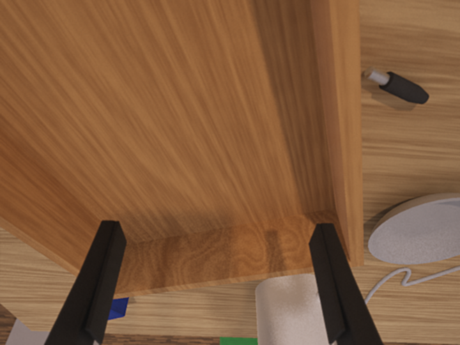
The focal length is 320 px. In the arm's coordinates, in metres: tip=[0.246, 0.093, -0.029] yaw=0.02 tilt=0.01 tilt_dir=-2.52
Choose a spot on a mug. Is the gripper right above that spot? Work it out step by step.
Mug: pixel (290, 312)
Spot straight below the gripper: (221, 130)
Gap right in the image: about 0.063 m
Gap up in the image: about -0.176 m
Image right, in the arm's axes = (cos(yaw), sin(yaw)) = (cos(0.02), sin(0.02)) = (1.000, 0.020)
Image up, in the arm's axes = (-sin(yaw), cos(yaw)) = (-0.020, 1.000)
Move = gap right * image right + gap up * image up = 0.063 * (1.000, 0.020) + (-0.176) * (-0.020, 1.000) = (0.067, -0.175) m
New position = tip + move = (0.246, 0.093) + (0.067, -0.175) = (0.313, -0.082) m
Length of the move = sqrt(0.067^2 + (-0.175)^2) = 0.187 m
Lined up (within 0.02 m)? 0.187 >= 0.02, so no
